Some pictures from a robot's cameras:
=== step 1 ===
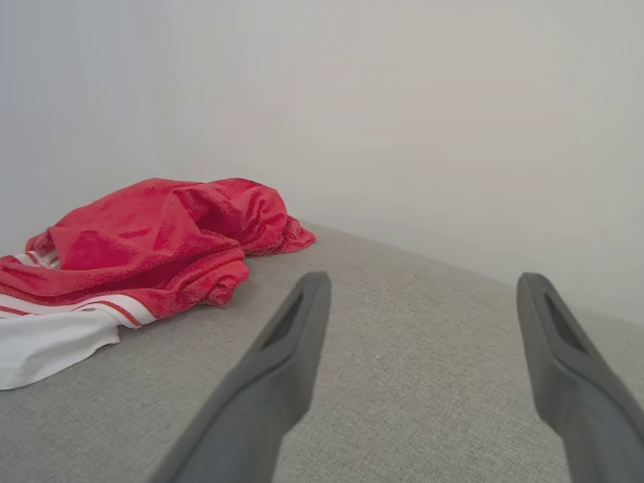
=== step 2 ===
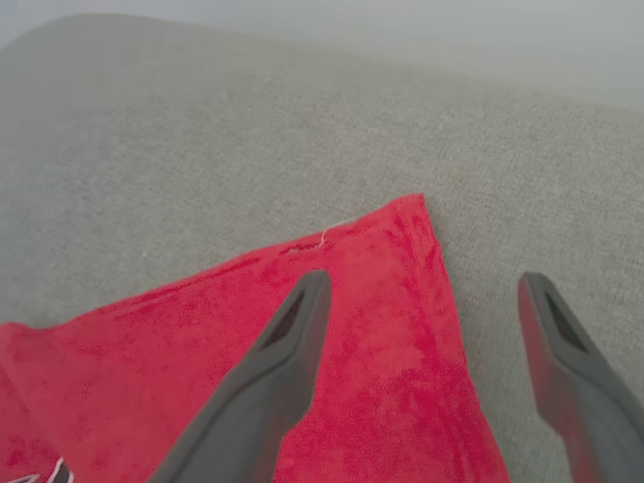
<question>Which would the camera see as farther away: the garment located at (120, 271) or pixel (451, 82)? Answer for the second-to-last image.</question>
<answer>pixel (451, 82)</answer>
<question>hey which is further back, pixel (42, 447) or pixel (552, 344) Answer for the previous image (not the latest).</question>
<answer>pixel (42, 447)</answer>
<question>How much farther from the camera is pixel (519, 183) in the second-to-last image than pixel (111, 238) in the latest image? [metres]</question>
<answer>0.245m</answer>
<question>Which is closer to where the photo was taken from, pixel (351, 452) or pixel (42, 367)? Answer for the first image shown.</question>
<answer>pixel (351, 452)</answer>
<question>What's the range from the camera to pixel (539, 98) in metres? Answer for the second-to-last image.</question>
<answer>0.500m</answer>
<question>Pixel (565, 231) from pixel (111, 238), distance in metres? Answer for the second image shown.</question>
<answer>0.258m</answer>
